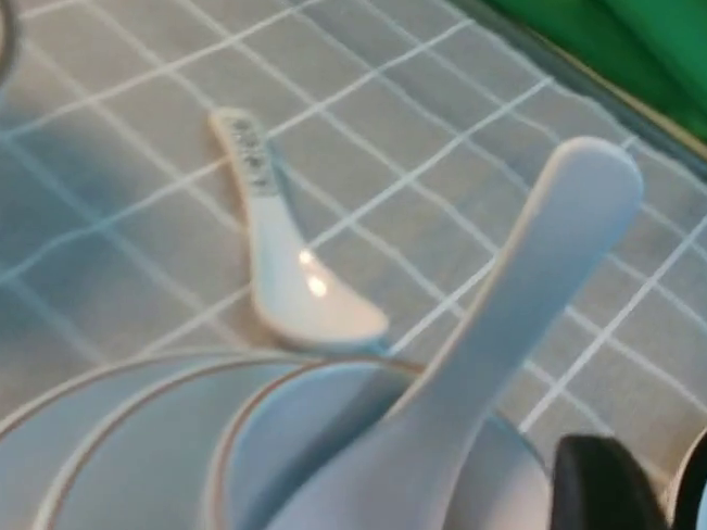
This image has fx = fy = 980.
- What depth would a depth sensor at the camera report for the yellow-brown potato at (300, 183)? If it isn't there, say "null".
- null
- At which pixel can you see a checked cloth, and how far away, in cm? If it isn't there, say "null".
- (99, 299), 29.9 cm
